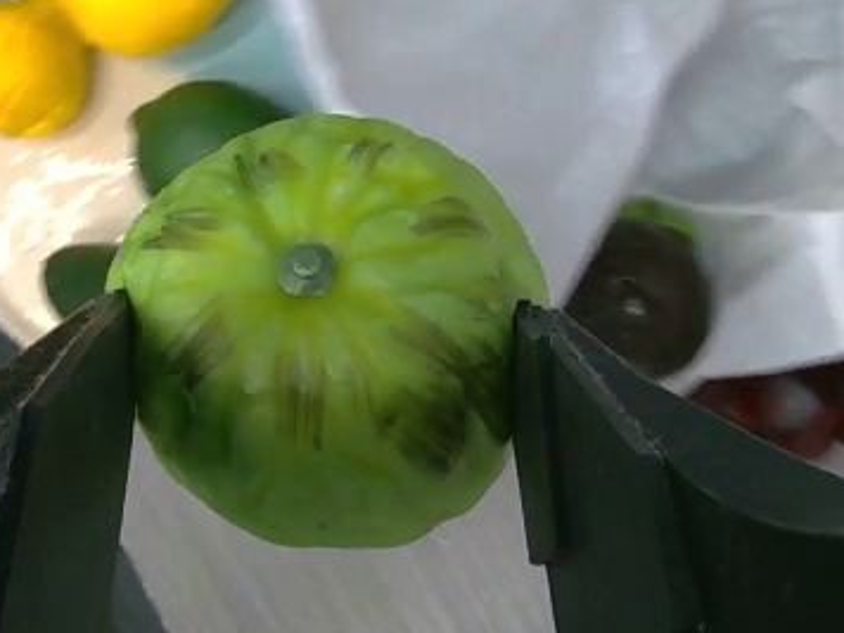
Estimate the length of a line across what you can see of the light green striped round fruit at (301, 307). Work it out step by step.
Real size ≈ 6.6 cm
Edge pixels: (244, 526), (352, 116)
Size in the image = √((352 - 244)² + (526 - 116)²) = 424 px
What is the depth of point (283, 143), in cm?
15.0
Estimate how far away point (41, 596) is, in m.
0.097
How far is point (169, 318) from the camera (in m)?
0.135
